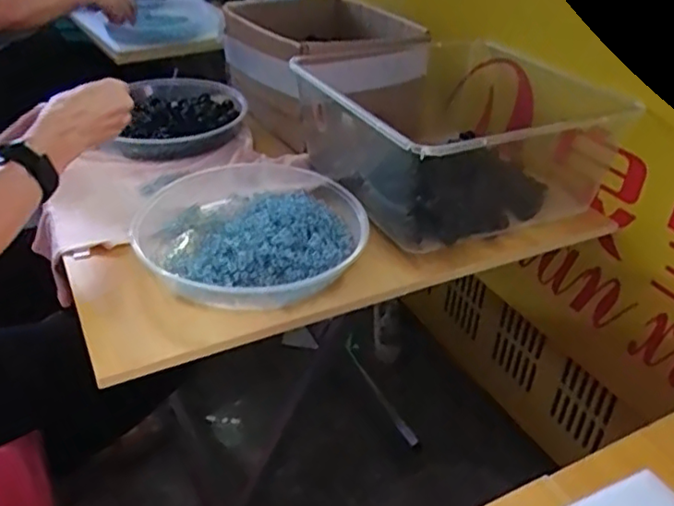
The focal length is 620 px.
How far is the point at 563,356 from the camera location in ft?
3.51

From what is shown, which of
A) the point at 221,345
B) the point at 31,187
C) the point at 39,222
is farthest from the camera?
the point at 39,222

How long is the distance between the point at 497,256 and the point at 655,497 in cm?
31.6

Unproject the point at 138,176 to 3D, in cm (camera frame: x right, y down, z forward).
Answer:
(-31.9, -12.2, 100.0)

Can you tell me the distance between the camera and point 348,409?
1360mm

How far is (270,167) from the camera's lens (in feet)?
3.10

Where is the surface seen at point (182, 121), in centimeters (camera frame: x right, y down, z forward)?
(-28.0, -23.8, 112.8)

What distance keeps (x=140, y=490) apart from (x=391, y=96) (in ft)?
2.89

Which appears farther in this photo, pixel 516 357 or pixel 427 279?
pixel 516 357

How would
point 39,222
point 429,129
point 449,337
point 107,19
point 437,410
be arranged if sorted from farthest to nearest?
point 107,19, point 449,337, point 437,410, point 429,129, point 39,222

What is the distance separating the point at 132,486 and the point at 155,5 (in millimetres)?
2068

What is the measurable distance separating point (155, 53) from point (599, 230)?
2.19 m

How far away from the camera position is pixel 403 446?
1216 millimetres

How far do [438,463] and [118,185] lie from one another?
762mm

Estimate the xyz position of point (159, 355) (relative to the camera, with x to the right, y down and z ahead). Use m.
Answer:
(-0.165, 0.095, 0.578)

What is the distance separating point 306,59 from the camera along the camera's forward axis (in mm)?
911

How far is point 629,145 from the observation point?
0.75 m

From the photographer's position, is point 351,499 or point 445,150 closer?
point 445,150

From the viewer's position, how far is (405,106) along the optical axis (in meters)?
1.07

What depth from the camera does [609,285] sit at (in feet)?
2.78

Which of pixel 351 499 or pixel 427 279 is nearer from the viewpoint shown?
pixel 427 279

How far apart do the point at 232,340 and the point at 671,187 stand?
0.52 meters

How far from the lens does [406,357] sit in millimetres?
1434
